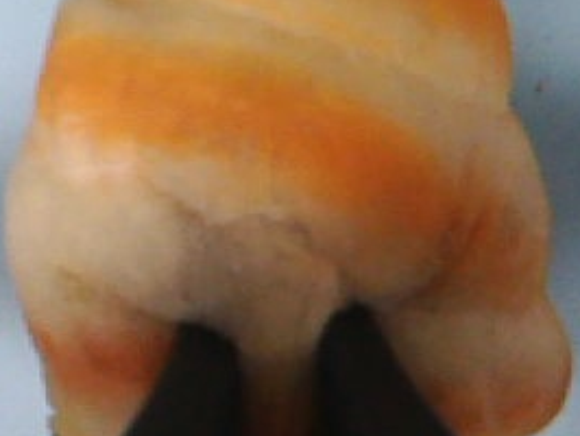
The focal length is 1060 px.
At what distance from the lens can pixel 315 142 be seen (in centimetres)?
11.0

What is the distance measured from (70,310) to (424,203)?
1.54 inches

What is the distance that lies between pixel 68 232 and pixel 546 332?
0.192 ft

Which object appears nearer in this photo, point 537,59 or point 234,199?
point 234,199

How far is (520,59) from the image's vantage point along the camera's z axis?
7.77 inches

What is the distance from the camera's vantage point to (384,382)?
98 mm

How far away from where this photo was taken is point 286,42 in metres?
0.115

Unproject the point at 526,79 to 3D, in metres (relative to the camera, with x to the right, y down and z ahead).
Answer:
(0.044, -0.026, 0.198)

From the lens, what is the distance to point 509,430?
129 mm

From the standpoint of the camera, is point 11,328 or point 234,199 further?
point 11,328

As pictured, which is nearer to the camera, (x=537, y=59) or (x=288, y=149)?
(x=288, y=149)

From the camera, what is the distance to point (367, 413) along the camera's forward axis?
9.3 centimetres

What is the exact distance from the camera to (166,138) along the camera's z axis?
0.362 ft

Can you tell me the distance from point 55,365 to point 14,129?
2.92 inches

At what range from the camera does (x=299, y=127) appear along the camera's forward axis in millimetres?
110

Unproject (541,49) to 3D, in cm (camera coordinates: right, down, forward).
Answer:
(4.7, -3.2, 19.8)

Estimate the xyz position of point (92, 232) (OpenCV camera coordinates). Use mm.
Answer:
(-21, 1, 113)

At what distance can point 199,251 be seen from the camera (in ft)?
0.364
